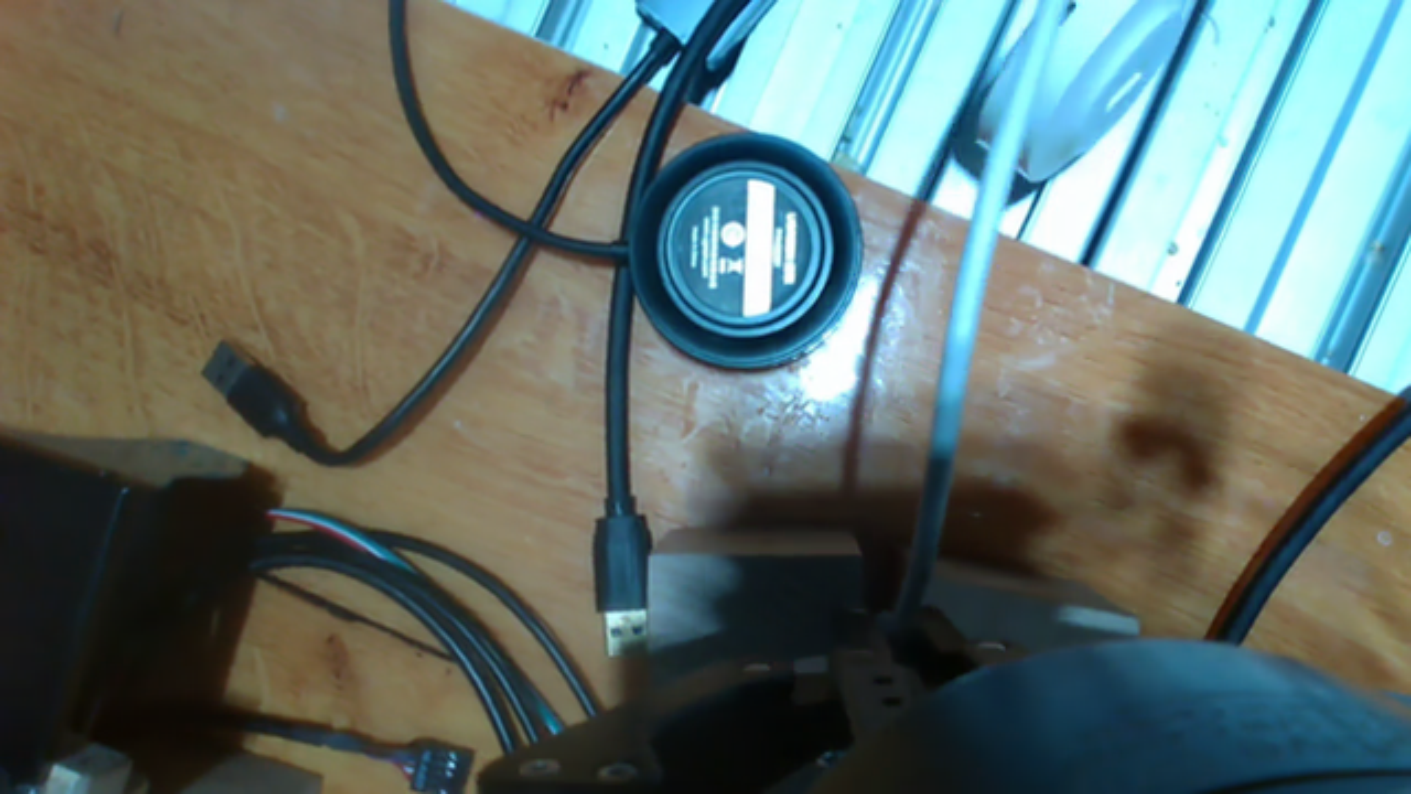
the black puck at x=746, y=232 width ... 5.8 cm
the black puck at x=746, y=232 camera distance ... 25.1 cm
